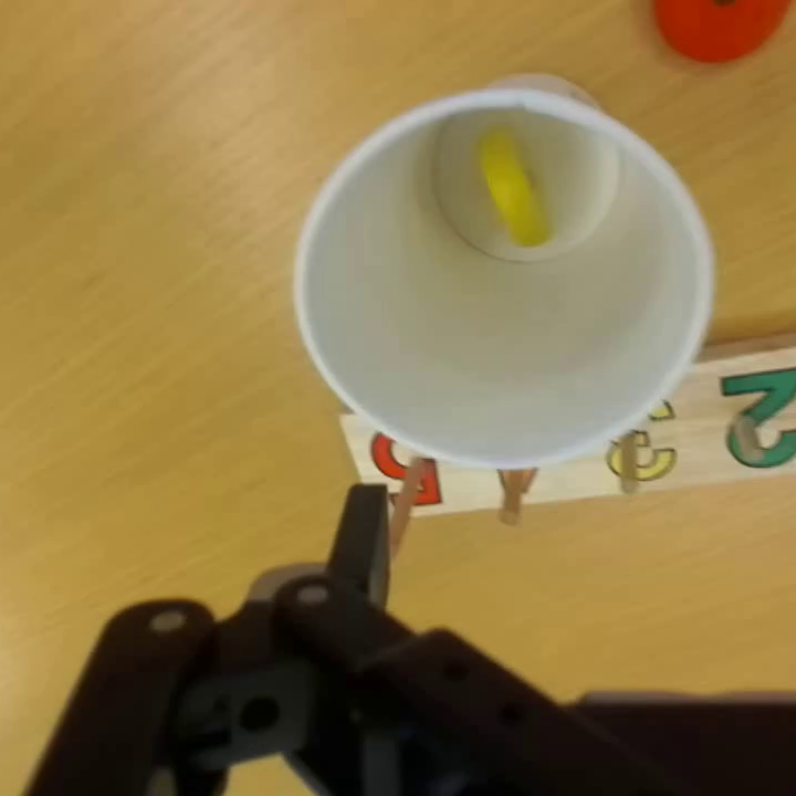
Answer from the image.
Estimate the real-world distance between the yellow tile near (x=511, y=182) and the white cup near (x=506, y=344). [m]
Roughly 0.053 m.
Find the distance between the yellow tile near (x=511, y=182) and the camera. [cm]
Roughly 24.5 cm.
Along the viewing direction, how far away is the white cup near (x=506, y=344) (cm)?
Roughly 22.9 cm.
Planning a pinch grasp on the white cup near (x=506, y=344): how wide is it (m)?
Roughly 0.085 m.
